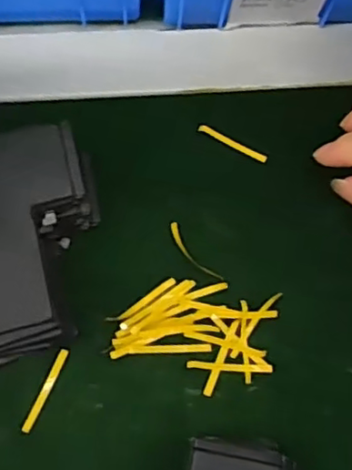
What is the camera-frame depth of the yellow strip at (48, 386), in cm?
28.5
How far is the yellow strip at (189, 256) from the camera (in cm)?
30.6
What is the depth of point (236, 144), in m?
0.324
